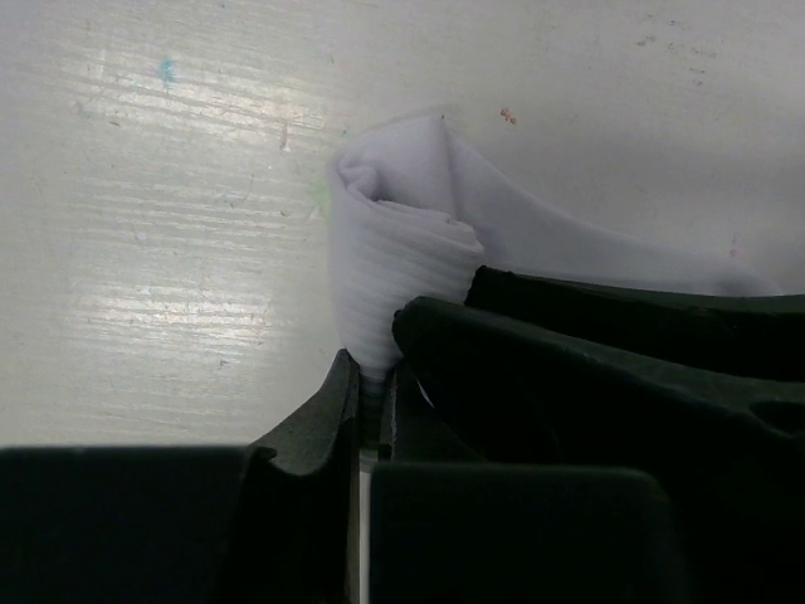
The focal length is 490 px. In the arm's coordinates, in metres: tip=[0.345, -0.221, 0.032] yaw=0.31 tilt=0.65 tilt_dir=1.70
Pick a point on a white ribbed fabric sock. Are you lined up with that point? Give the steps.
White ribbed fabric sock: at (423, 213)
Spot straight below the gripper: (375, 340)
Gap right in the image ≈ 0.011 m
Gap up in the image ≈ 0.046 m
Image right, in the arm's axes = (cos(yaw), sin(yaw)) = (cos(0.31), sin(0.31)) = (0.952, 0.305)
Image up, in the arm's axes = (-sin(yaw), cos(yaw)) = (-0.305, 0.952)
Move = gap right * image right + gap up * image up = 0.011 * (0.952, 0.305) + 0.046 * (-0.305, 0.952) = (-0.004, 0.047) m
Goal = tip + move = (0.345, -0.221) + (-0.004, 0.047) = (0.341, -0.174) m
Length of the move = sqrt((-0.004)^2 + 0.047^2) = 0.047 m
Lined up (within 0.02 m)? 0.047 >= 0.02, so no
